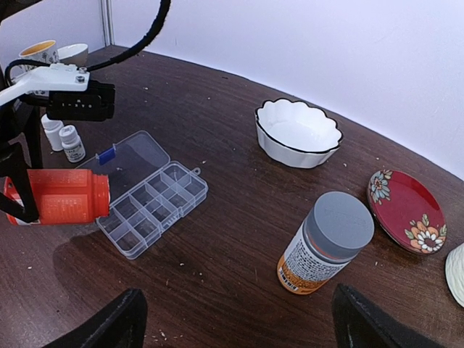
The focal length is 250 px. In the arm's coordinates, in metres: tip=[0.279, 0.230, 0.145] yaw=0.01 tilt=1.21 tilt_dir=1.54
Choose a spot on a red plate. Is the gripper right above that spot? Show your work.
Red plate: pixel (407, 210)
Spot straight below the gripper: (222, 339)
Gap right in the image ≈ 0.278 m
Gap up in the image ≈ 0.154 m
Image right, in the arm's axes = (cos(yaw), sin(yaw)) = (cos(0.01), sin(0.01)) = (1.000, 0.010)
Image up, in the arm's axes = (-sin(yaw), cos(yaw)) = (-0.010, 1.000)
Move = gap right × image right + gap up × image up = 0.278 × (1.000, 0.010) + 0.154 × (-0.010, 1.000) = (0.276, 0.157) m
New position = tip + move = (0.279, 0.230) + (0.276, 0.157) = (0.555, 0.387) m
Distance to move = √(0.276² + 0.157²) = 0.318 m
Lined up (within 0.02 m)? 0.318 ≥ 0.02, so no
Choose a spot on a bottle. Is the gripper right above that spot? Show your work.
Bottle: pixel (337, 228)
Spot straight below the gripper: (222, 339)
Gap right in the image ≈ 0.074 m
Gap up in the image ≈ 0.059 m
Image right, in the arm's axes = (cos(yaw), sin(yaw)) = (cos(0.01), sin(0.01)) = (1.000, 0.010)
Image up, in the arm's axes = (-sin(yaw), cos(yaw)) = (-0.010, 1.000)
Move = gap right × image right + gap up × image up = 0.074 × (1.000, 0.010) + 0.059 × (-0.010, 1.000) = (0.073, 0.060) m
New position = tip + move = (0.279, 0.230) + (0.073, 0.060) = (0.352, 0.290) m
Distance to move = √(0.073² + 0.060²) = 0.094 m
Lined up (within 0.02 m)? 0.094 ≥ 0.02, so no
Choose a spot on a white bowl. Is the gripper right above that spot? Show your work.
White bowl: pixel (297, 134)
Spot straight below the gripper: (222, 339)
Gap right in the image ≈ 0.116 m
Gap up in the image ≈ 0.305 m
Image right, in the arm's axes = (cos(yaw), sin(yaw)) = (cos(0.01), sin(0.01)) = (1.000, 0.010)
Image up, in the arm's axes = (-sin(yaw), cos(yaw)) = (-0.010, 1.000)
Move = gap right × image right + gap up × image up = 0.116 × (1.000, 0.010) + 0.305 × (-0.010, 1.000) = (0.113, 0.306) m
New position = tip + move = (0.279, 0.230) + (0.113, 0.306) = (0.392, 0.536) m
Distance to move = √(0.113² + 0.306²) = 0.326 m
Lined up (within 0.02 m)? 0.326 ≥ 0.02, so no
